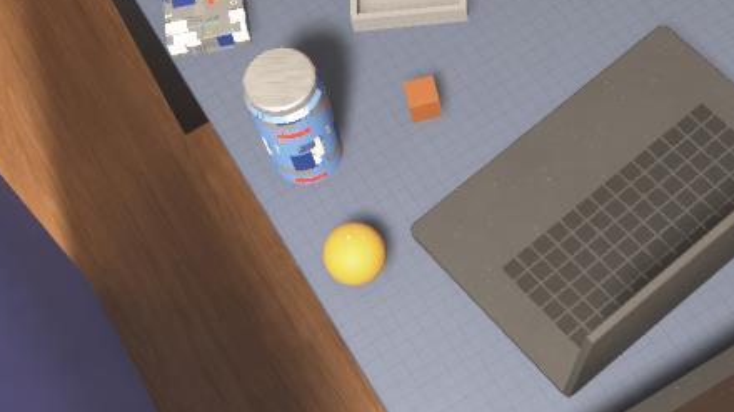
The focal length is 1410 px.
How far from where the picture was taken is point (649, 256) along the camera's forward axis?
4.360 ft

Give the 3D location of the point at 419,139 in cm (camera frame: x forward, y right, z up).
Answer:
(143.5, 5.3, 6.8)

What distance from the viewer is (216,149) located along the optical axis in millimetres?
2461

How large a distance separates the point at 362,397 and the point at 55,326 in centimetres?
65.0

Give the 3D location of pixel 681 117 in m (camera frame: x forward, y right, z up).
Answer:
(1.389, 0.310, 0.087)

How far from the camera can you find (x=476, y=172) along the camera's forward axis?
4.583 feet

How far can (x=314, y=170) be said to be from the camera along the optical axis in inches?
55.26

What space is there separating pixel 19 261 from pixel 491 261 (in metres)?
0.654

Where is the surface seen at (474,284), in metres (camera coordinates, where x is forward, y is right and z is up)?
(1.343, 0.102, -0.075)

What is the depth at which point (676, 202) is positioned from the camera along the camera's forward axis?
1.349m

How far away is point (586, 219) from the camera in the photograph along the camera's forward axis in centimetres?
135.5

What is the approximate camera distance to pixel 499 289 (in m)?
1.336

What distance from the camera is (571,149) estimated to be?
139.1 centimetres

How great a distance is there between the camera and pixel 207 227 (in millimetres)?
2396
